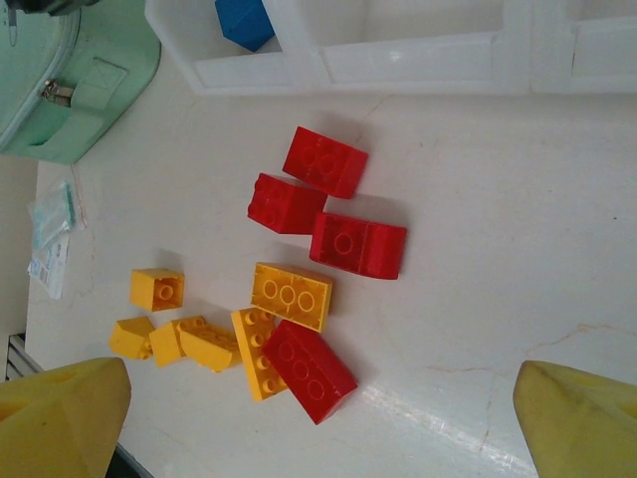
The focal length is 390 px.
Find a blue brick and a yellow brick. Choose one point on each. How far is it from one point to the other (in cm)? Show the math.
Blue brick: at (244, 20), depth ≈ 27.5 cm
Yellow brick: at (253, 324), depth ≈ 27.8 cm
Difference across the image ≈ 21.5 cm
Depth difference = 27.8 - 27.5 = 0.3 cm
Straight-line distance = sqrt(difference across the image^2 + depth difference^2) = sqrt(21.5^2 + 0.3^2) = 21.5 cm
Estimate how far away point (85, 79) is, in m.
0.367
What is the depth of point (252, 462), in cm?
31.4
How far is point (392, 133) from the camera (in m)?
0.243
